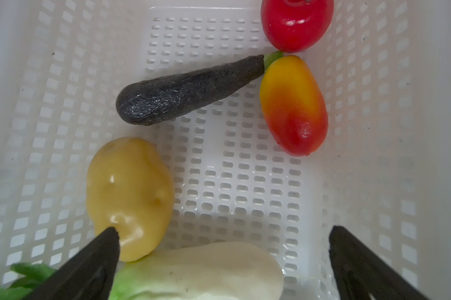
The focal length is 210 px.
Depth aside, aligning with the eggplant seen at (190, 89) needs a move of 2.8 cm to the left and 2.6 cm up.
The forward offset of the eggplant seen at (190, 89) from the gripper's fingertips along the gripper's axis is 11.4 cm.
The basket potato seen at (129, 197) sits 9.3 cm from the gripper's fingertips.
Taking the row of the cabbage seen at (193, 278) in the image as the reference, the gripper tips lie above it.
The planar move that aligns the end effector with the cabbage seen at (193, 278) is 2.1 cm to the left and 7.3 cm down.
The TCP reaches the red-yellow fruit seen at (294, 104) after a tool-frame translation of 5.6 cm to the right, 2.3 cm up and 8.9 cm forward.
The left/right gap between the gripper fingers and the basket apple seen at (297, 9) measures 6.0 cm to the right.
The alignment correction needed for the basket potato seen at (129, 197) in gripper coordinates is 6.9 cm to the left and 3.1 cm down.
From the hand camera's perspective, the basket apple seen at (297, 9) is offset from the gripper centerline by 8.5 cm up.
